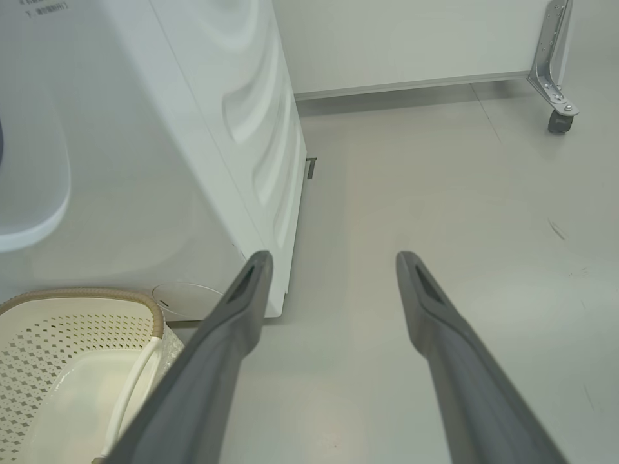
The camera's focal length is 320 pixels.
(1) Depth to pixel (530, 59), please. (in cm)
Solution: 78.0
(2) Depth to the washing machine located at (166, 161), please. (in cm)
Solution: 26.6
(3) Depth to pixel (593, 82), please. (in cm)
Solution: 82.8
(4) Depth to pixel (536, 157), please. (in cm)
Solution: 65.6
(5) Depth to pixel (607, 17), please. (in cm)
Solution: 113.2
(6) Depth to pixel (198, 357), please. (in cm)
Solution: 6.9
